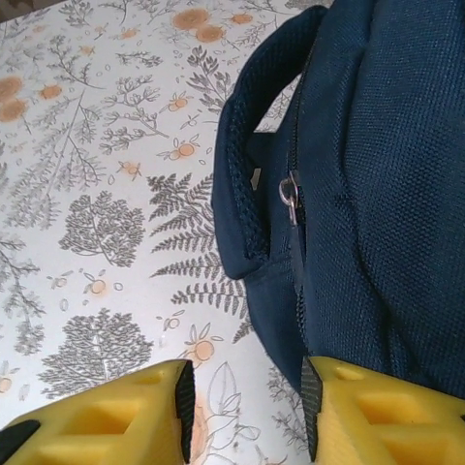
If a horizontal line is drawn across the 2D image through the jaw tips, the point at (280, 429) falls below it.
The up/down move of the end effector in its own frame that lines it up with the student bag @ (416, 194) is 4 cm up.
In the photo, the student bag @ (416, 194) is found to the right of the gripper.
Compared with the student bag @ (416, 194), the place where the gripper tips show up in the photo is lower.
